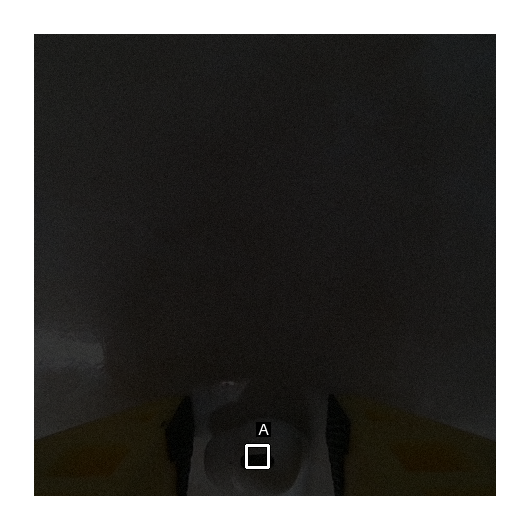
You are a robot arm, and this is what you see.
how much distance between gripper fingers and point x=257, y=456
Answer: Point x=257, y=456 lies roughly 1.0 cm from the fingertips.
